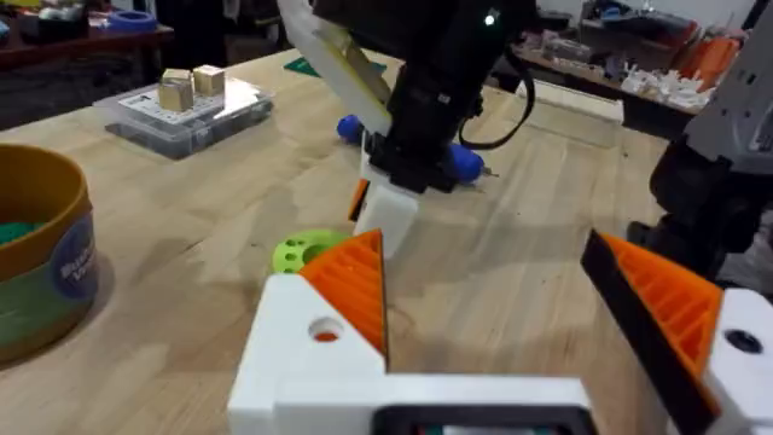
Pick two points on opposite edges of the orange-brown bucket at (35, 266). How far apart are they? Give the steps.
True size: about 13.7 cm
Edges: (48, 151), (48, 343)
Size in pixels = 343 - 151 = 192 px
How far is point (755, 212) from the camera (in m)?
0.383
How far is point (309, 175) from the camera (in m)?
0.540
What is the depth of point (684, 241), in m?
0.422
